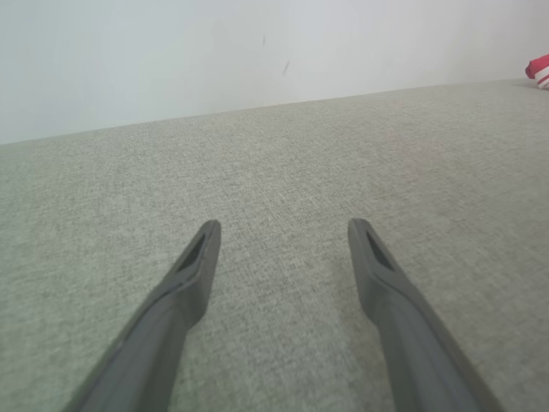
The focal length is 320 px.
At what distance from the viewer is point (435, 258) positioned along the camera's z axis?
0.373 feet

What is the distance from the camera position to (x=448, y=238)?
4.80 inches

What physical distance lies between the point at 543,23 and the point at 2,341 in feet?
2.98

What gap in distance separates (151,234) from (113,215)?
2.4 centimetres

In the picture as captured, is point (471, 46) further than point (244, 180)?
Yes

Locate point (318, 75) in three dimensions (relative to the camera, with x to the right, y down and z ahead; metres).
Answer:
(0.068, -0.200, 0.474)

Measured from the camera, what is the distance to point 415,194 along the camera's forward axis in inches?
5.68

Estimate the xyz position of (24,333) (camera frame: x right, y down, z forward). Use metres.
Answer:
(-0.074, 0.038, 0.092)

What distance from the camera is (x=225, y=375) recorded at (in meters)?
0.08

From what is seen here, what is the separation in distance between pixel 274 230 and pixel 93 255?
0.222ft

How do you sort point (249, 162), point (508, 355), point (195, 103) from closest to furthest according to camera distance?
point (508, 355) < point (249, 162) < point (195, 103)

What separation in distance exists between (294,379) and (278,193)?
0.08 metres

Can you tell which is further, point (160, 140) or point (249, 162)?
point (160, 140)

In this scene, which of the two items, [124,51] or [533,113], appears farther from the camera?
[124,51]

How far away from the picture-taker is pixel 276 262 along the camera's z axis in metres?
0.11

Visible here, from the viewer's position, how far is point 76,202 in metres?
0.14

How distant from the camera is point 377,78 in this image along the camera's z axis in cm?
52.0

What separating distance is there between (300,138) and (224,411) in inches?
6.16

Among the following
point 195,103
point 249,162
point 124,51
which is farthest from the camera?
point 195,103

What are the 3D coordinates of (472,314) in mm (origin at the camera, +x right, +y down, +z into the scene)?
(62, 34, 96)

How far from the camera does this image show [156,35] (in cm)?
36.3

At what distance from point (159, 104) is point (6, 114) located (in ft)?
0.55

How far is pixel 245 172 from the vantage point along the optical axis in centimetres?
16.2
